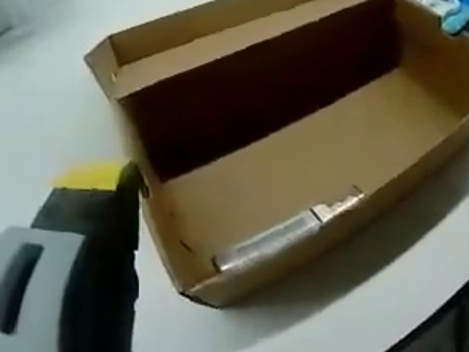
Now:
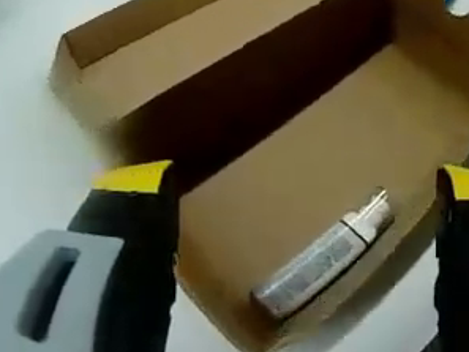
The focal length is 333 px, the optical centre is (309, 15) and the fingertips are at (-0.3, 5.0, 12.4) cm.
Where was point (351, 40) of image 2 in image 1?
[356, 59]
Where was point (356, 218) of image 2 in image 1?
[320, 205]
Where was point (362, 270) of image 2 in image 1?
[311, 247]
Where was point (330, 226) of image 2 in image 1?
[299, 213]
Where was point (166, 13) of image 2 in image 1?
[200, 27]
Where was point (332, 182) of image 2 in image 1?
[313, 177]
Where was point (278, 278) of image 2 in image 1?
[240, 248]
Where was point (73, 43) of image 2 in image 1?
[116, 44]
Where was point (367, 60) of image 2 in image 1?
[374, 80]
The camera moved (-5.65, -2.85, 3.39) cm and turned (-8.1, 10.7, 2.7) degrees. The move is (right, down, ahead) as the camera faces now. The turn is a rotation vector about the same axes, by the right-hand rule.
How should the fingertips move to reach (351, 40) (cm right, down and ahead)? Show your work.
Match in image 1: (356, 59)
Lens distortion: small
With the camera's turn undone = (356, 59) rotated by (8.1, -10.7, -2.7) degrees = (294, 11)
Shift in x = 294 - 351 = -57 px
Pixels from centre = 294 - 309 = -15 px
Depth = (focal length * move right - pixels from centre * move ahead) / shift = (333 * (-5.65) - (-15) * 3.39) / (-57) = (-1881.45 - (-50.85)) / (-57) = -1830.6 / (-57) = 32.1 cm
Right of the camera = (x - centre x) * depth / focal length = (351 - 309) * 32.1 / 333 = 4.0 cm
Down from the camera = (y - centre y) * depth / focal length = (40 - 15) * 32.1 / 333 = 2.4 cm
From the fingertips = (right, down, depth) - fingertips = (4.0, 2.4, 32.1) - (-0.3, 5.0, 12.4) = (4.3, -2.6, 19.7) cm
Between the fingers? no
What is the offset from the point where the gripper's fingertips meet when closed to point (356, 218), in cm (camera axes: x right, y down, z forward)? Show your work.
Match in image 1: (320, 205)
Lens distortion: large, but it has little effect on this depth
With the camera's turn undone = (320, 205) rotated by (8.1, -10.7, -2.7) degrees = (266, 149)
Shift in x = 266 - 356 = -90 px
Pixels from centre = 266 - 309 = -43 px
Depth = (focal length * move right - pixels from centre * move ahead) / shift = (333 * (-5.65) - (-43) * 3.39) / (-90) = (-1881.45 - (-145.77)) / (-90) = -1735.68 / (-90) = 19.3 cm
Right of the camera ≈ 3.1 cm
Down from the camera ≈ 13.7 cm
From the fingertips = (right, down, depth) - fingertips = (3.1, 13.7, 19.3) - (-0.3, 5.0, 12.4) = (3.4, 8.7, 6.9) cm
Between the fingers? no
